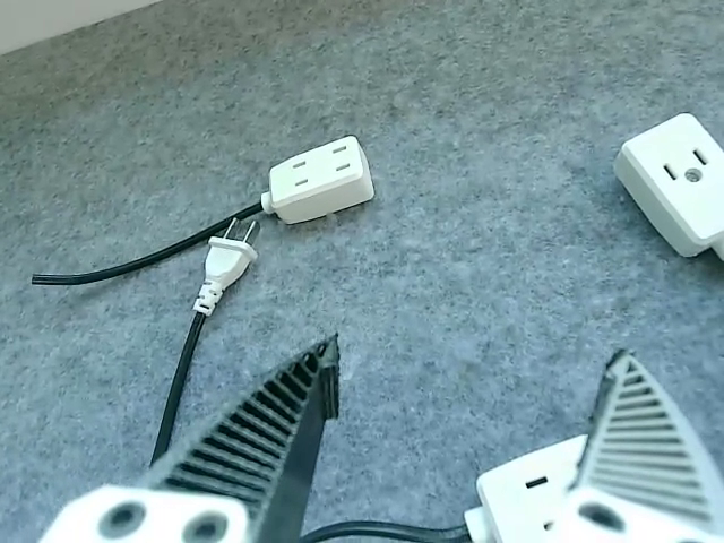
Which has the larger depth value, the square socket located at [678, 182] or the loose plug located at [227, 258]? the loose plug
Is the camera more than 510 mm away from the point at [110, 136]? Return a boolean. false
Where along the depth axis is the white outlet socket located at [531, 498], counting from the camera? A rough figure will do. 155 mm
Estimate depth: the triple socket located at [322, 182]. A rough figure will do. 236 mm
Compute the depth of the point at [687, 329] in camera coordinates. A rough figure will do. 183 mm
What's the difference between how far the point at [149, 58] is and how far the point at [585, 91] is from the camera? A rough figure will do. 118 mm
